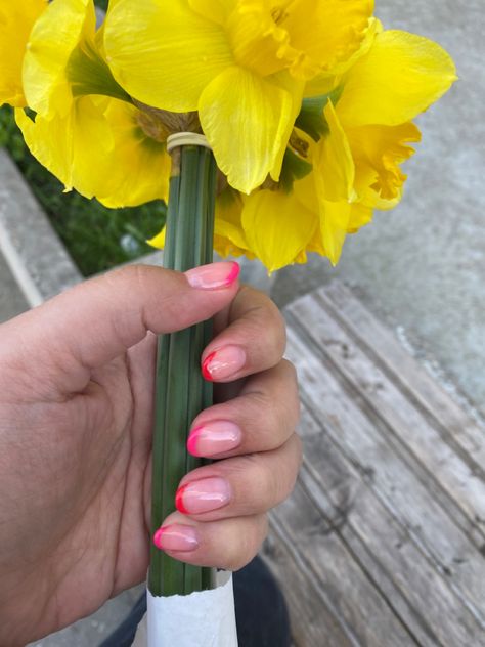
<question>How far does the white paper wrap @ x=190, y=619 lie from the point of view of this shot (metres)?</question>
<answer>0.243</answer>
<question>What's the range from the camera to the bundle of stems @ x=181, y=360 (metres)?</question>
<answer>0.237</answer>
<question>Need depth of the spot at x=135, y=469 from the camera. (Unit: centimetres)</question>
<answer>29.9</answer>
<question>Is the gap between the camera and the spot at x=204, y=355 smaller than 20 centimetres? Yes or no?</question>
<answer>no</answer>
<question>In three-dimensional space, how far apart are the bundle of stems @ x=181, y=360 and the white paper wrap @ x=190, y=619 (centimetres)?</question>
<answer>6.6</answer>
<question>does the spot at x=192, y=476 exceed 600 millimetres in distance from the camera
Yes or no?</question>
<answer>no</answer>
